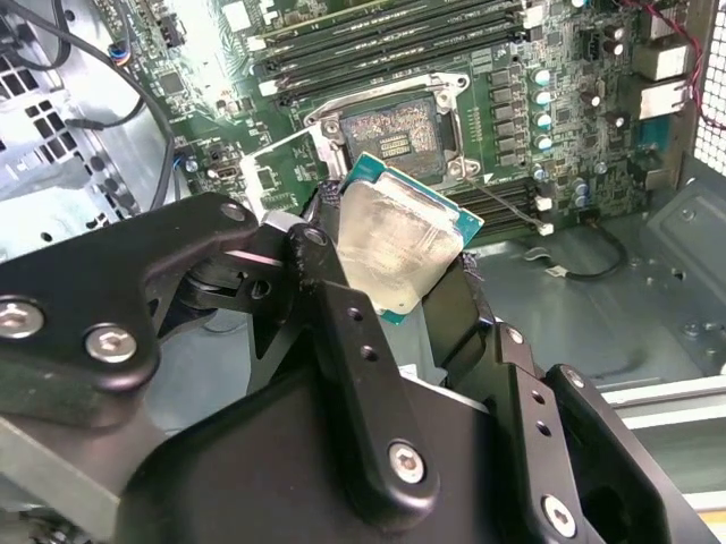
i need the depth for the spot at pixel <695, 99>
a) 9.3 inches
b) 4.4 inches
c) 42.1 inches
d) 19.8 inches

a

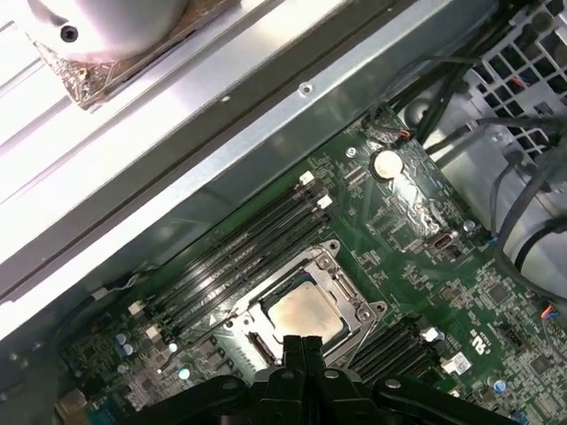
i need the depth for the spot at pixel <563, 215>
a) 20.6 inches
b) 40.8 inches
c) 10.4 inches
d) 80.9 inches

c

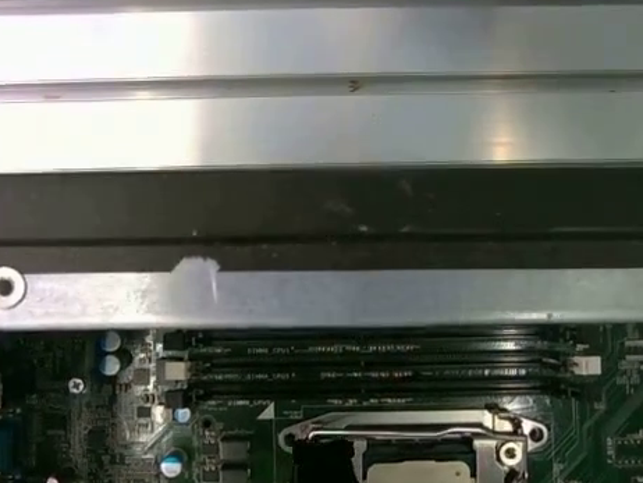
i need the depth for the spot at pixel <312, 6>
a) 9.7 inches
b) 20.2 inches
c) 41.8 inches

a

